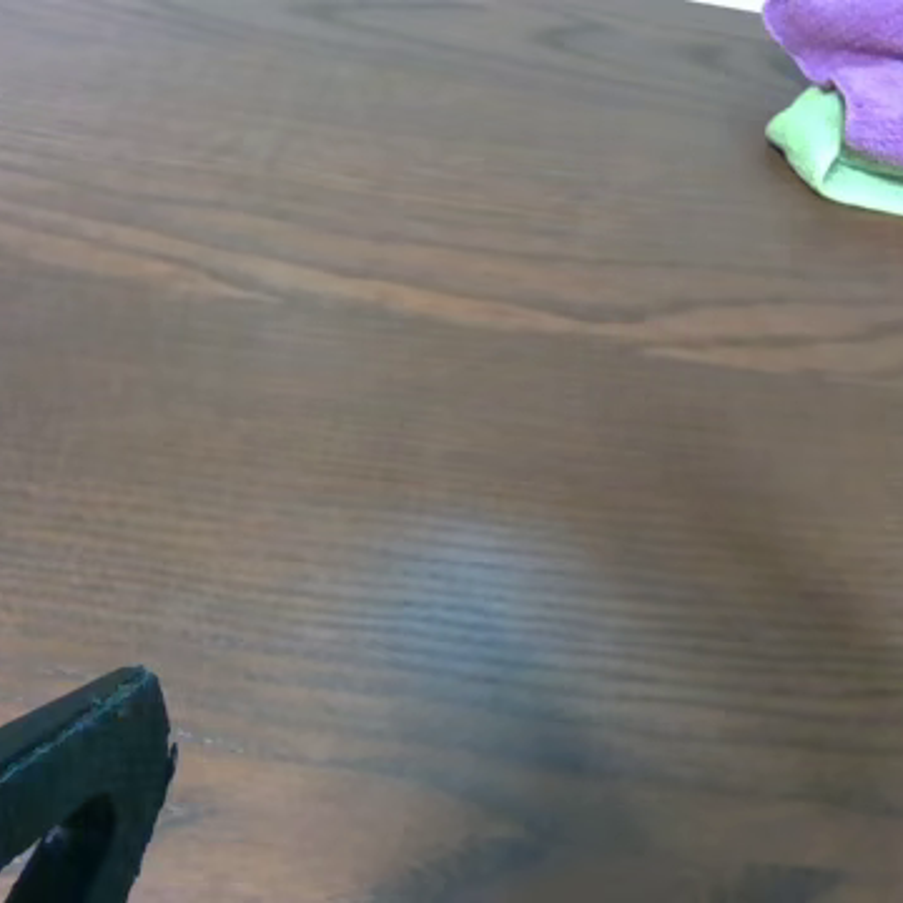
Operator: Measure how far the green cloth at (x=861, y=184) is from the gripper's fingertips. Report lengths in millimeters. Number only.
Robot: 379
